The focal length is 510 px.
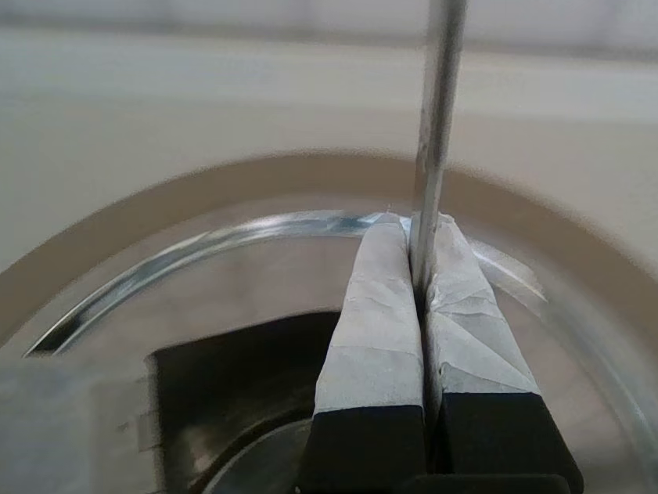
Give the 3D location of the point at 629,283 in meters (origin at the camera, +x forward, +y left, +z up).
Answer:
(0.195, -0.121, -0.014)

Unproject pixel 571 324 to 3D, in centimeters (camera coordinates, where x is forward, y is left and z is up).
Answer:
(18.7, -9.3, -3.0)

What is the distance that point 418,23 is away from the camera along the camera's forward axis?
0.273 m

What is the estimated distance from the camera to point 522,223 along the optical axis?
8.56 inches

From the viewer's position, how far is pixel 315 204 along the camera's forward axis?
0.220 meters

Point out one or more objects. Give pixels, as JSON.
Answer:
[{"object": "near-upright ladle stem", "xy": [439, 89]}]

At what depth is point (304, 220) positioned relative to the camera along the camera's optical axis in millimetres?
215

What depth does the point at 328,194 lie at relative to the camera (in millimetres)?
224

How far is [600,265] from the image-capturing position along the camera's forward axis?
201 millimetres

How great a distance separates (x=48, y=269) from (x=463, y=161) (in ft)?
0.606

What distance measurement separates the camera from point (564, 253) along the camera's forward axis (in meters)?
0.205

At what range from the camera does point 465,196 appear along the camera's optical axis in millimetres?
230

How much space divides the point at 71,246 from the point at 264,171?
8.4cm
